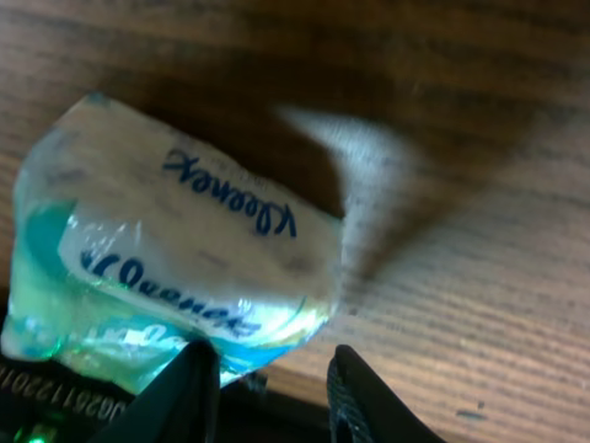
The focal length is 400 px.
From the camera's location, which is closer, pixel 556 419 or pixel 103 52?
pixel 103 52

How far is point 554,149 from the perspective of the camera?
0.064 metres

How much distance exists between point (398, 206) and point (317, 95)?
27 millimetres

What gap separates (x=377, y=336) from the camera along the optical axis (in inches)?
4.38

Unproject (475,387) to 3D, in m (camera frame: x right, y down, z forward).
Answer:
(0.054, 0.049, 0.122)

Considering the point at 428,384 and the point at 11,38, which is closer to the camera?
the point at 11,38

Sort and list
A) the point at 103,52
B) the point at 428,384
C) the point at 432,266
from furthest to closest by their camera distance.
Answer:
the point at 428,384
the point at 432,266
the point at 103,52

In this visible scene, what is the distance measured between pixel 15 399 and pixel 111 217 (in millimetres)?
100

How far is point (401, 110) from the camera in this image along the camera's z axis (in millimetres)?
64

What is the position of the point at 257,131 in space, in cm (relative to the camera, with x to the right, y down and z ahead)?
(-0.7, -1.6, 7.1)

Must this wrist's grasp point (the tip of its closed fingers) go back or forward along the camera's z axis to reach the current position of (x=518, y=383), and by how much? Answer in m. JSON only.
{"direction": "forward", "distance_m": 0.021}

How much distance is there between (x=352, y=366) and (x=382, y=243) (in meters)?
0.026

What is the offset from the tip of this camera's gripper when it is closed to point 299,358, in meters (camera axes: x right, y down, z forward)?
(0.008, 0.010, 0.035)

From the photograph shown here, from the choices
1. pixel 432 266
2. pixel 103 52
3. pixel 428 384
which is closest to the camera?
pixel 103 52

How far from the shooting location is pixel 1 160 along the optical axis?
8.7 centimetres

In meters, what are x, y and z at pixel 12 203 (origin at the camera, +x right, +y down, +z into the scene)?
(-0.073, -0.005, 0.098)

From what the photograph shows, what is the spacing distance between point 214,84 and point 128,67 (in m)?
0.015

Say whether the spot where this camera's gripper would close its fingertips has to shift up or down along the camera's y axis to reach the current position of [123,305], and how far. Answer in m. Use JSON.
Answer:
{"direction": "up", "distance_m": 0.018}

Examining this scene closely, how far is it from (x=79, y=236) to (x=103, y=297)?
1.5 cm

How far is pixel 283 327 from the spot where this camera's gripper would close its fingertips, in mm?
29

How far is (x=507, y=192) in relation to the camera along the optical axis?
2.80 inches

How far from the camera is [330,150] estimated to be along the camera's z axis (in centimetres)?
7.1

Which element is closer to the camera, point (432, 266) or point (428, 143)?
point (428, 143)

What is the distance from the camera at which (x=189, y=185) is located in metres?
0.067

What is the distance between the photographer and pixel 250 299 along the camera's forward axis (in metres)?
0.068

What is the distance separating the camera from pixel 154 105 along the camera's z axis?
7.0cm

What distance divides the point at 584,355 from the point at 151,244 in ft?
0.342
